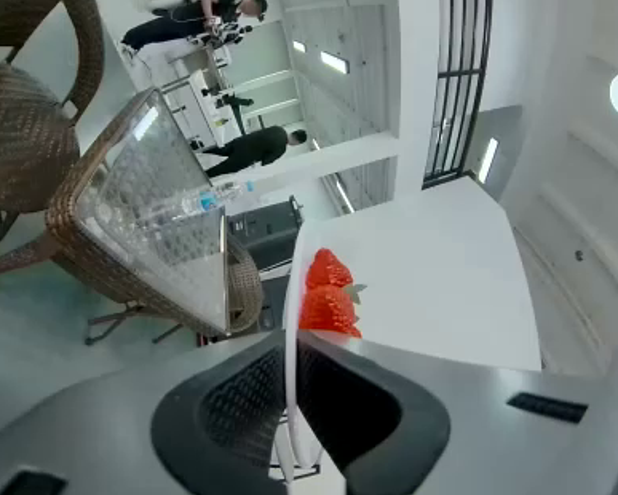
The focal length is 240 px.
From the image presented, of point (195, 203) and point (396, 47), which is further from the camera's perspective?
point (396, 47)

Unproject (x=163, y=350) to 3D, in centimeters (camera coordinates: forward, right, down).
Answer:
(115.7, -77.8, 58.8)

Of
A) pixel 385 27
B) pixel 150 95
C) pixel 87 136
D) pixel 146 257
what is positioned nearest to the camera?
pixel 146 257

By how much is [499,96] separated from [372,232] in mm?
2609

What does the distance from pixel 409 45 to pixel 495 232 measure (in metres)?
2.363

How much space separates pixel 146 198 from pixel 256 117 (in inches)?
254.94

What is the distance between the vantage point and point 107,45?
103.7cm

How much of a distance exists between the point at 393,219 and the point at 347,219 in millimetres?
585

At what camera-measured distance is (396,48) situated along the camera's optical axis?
168.6 centimetres

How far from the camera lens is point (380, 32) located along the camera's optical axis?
6.798 ft

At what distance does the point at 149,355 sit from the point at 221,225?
2.583 ft

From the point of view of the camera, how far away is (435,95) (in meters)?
2.040

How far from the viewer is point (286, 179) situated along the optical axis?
8.121 feet

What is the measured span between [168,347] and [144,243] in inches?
41.16

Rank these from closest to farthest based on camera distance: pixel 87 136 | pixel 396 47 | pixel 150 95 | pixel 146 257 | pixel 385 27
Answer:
pixel 146 257
pixel 150 95
pixel 87 136
pixel 396 47
pixel 385 27

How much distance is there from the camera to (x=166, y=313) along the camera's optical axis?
51.4 cm

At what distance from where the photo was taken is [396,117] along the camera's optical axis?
226.2 cm

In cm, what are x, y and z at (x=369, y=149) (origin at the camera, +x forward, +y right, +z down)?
(244.2, 67.2, -104.9)

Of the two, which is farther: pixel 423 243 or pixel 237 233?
pixel 423 243

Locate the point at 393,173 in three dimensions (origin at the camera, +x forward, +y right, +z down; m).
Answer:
(2.859, 1.074, -0.910)

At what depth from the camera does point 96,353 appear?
74.2 cm

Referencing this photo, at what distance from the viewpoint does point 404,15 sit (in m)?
1.396

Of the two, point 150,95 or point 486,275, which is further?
point 486,275
